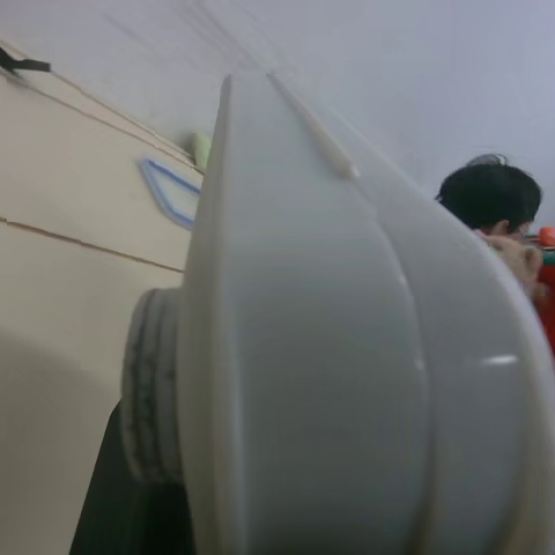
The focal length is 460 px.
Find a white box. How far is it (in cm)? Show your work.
Position in the image: (345, 346)
Opposite edges: (179, 314), (534, 314)
Apparent size = 534 - 179 = 355 px
Physical size: about 4.4 cm
Depth = focal length * physical size / apparent size = 460 * 4.4 / 355 = 5.7 cm
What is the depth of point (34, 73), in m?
0.422
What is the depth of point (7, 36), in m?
0.434
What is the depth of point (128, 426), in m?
0.060
